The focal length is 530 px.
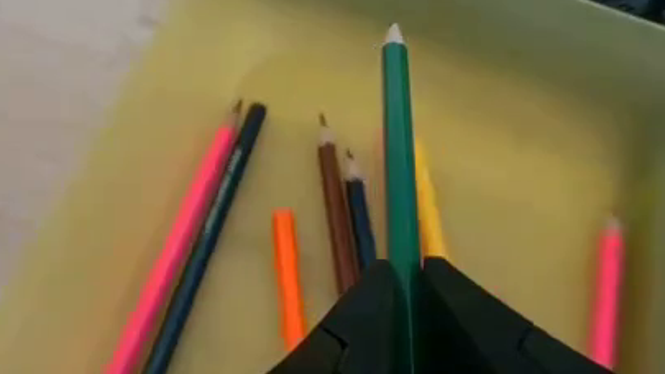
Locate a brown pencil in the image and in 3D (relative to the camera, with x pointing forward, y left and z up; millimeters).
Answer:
(337, 212), at (196, -2, -9)

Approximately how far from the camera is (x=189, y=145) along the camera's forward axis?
0.676 ft

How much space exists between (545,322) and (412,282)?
0.380ft

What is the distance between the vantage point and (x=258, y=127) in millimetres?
208

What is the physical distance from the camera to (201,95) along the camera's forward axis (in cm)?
21.5

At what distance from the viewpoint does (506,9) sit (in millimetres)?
180

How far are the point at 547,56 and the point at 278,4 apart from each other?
10.8 centimetres

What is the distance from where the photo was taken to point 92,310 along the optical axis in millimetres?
178

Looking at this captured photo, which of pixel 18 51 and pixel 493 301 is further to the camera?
pixel 18 51

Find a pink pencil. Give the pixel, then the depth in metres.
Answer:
(165, 271), 0.182 metres

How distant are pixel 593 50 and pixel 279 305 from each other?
0.463ft

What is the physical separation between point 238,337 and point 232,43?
4.78 inches

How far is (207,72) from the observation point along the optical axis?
220 mm

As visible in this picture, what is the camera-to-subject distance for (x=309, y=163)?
0.208 meters

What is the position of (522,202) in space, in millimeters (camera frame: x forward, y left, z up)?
(211, -76, -6)

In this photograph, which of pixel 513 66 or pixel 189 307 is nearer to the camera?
pixel 189 307

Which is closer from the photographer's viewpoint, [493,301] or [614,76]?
[493,301]

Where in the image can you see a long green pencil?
(398, 173)

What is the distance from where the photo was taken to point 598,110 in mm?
204

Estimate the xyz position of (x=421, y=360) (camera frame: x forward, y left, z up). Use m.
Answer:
(0.091, -0.015, -0.030)

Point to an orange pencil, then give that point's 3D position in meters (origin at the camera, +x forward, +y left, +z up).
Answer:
(288, 273), at (0.185, 0.015, -0.030)
